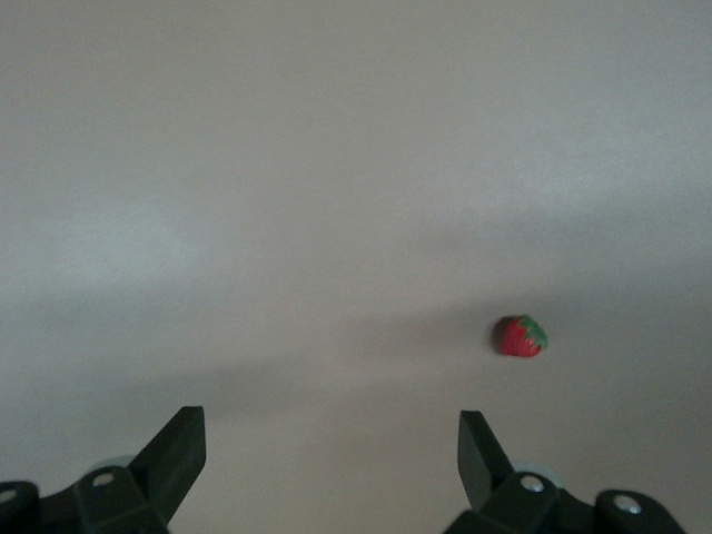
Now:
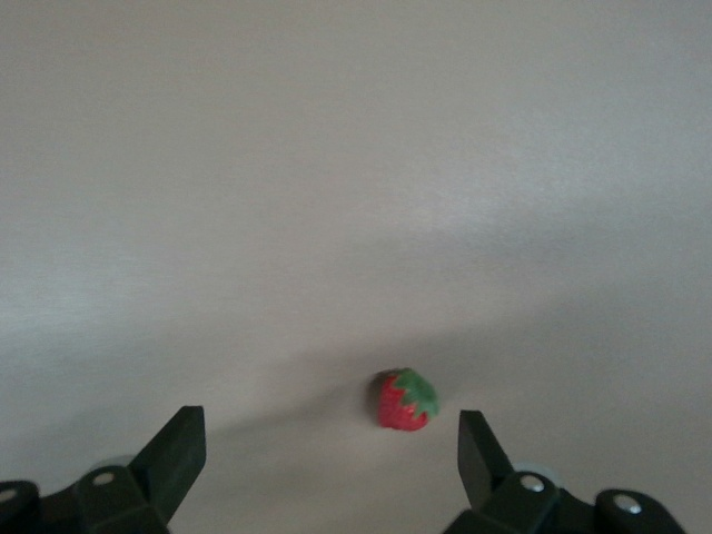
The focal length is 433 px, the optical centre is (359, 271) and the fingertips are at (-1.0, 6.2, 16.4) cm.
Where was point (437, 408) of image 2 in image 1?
[547, 343]
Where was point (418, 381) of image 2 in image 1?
[535, 323]
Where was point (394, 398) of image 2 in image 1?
[519, 334]
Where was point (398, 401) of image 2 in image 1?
[522, 336]
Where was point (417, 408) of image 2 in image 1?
[535, 342]
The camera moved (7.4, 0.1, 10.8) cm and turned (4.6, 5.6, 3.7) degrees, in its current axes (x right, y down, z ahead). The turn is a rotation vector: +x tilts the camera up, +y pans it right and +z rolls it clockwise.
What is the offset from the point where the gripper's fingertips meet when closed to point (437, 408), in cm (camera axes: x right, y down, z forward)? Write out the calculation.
Match in image 1: (547, 343)
Lens distortion: small
Without the rotation = (547, 343) rotated by (-4.6, -5.6, -3.7) degrees = (506, 365)
Shift in x = 506 - 437 = 69 px
Pixels from centre = 506 - 359 = 147 px
Depth = (focal length * move right - pixels from centre * move ahead) / shift = (433 * 7.4 - 147 * 10.8) / 69 = (3204.2 - 1587.6) / 69 = 1616.6 / 69 = 23.4 cm
Right of the camera = (x - centre x) * depth / focal length = (437 - 359) * 23.4 / 433 = 4.2 cm
Down from the camera = (y - centre y) * depth / focal length = (408 - 271) * 23.4 / 433 = 7.4 cm
From the fingertips = (right, down, depth) - fingertips = (4.2, 7.4, 23.4) - (-1.0, 6.2, 16.4) = (5.2, 1.2, 7.0) cm
Between the fingers? no
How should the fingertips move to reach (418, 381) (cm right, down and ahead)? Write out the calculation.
Match in image 1: (535, 323)
Lens distortion: small
Without the rotation = (535, 323) rotated by (-4.6, -5.6, -3.7) degrees = (493, 346)
Shift in x = 493 - 418 = 75 px
Pixels from centre = 493 - 359 = 134 px
Depth = (focal length * move right - pixels from centre * move ahead) / shift = (433 * 7.4 - 134 * 10.8) / 75 = (3204.2 - 1447.2) / 75 = 1757 / 75 = 23.4 cm
Right of the camera = (x - centre x) * depth / focal length = (418 - 359) * 23.4 / 433 = 3.2 cm
Down from the camera = (y - centre y) * depth / focal length = (381 - 271) * 23.4 / 433 = 5.9 cm
From the fingertips = (right, down, depth) - fingertips = (3.2, 5.9, 23.4) - (-1.0, 6.2, 16.4) = (4.2, -0.3, 7.0) cm
Between the fingers? no
